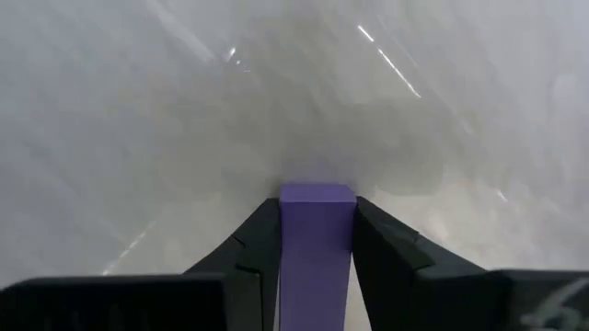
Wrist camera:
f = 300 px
[request] Given point [454, 27] and point [455, 226], return the one closer to the camera.
[reply] point [454, 27]
[request] Judging from the image, how far is point [54, 133] from point [455, 226], in millimeters? Just the number.
[reply] 160
[request] So how far away from us is point [235, 64] in this picture, in millimeters? Just the number.
[reply] 103
